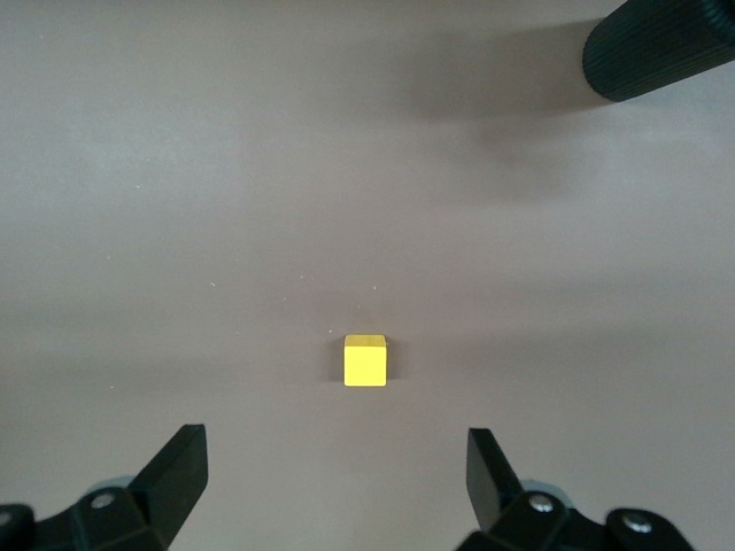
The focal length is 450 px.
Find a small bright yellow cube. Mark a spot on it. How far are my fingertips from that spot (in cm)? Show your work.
Where the fingertips would meet: at (341, 439), depth ≈ 16.4 cm
Small bright yellow cube: at (365, 350), depth ≈ 51.9 cm
Forward = object depth - fingertip depth = 51.9 - 16.4 = 35.5 cm
Right of the fingertips ≈ 0.5 cm
Down from the fingertips ≈ 2.6 cm
Straight-line distance = √(forward² + right² + down²) = √(35.5² + 0.5² + 2.6²) = 35.6 cm
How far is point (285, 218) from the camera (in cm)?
53.8
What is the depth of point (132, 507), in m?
0.108
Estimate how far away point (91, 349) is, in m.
0.563
